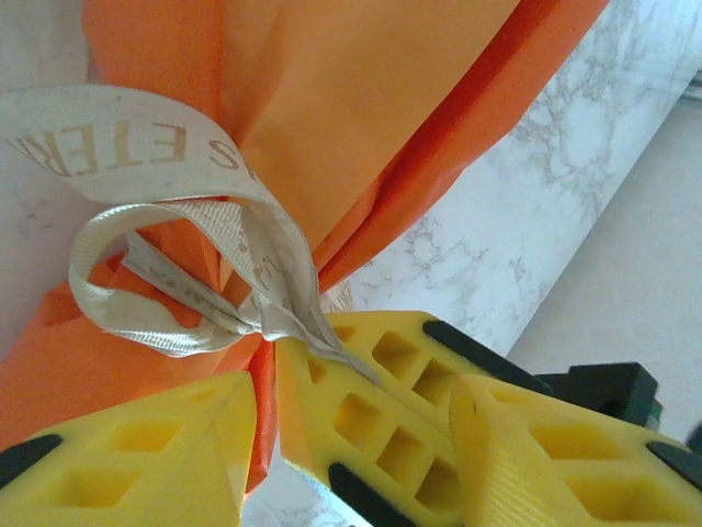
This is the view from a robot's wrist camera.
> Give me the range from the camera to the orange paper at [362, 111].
10.4 centimeters
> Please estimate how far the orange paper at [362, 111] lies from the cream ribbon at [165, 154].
4.7 centimeters
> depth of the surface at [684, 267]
54.5 centimeters
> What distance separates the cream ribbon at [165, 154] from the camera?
8.4 centimeters
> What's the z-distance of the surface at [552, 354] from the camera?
60.9 centimeters
